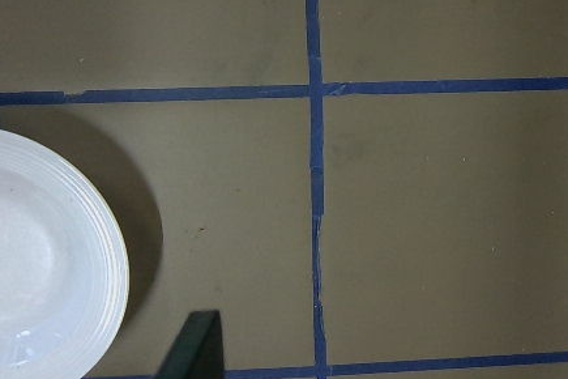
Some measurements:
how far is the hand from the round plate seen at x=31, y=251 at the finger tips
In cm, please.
41.9 cm
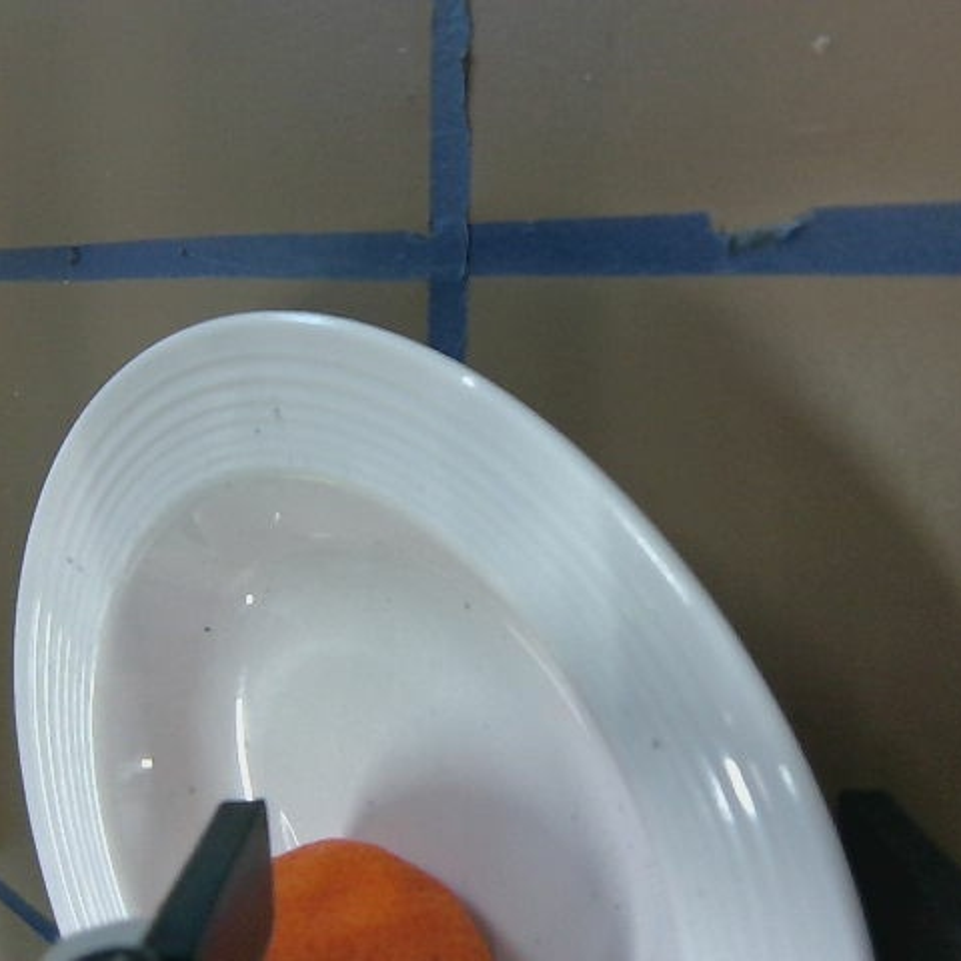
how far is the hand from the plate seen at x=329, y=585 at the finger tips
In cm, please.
6.9 cm
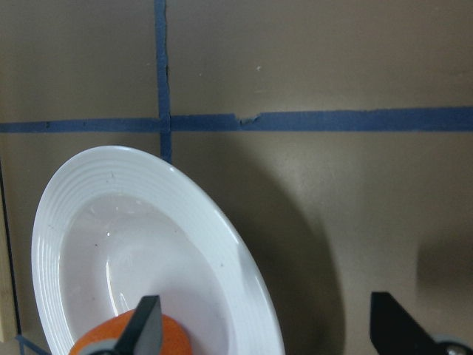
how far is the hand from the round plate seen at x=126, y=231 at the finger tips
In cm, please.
12.4 cm
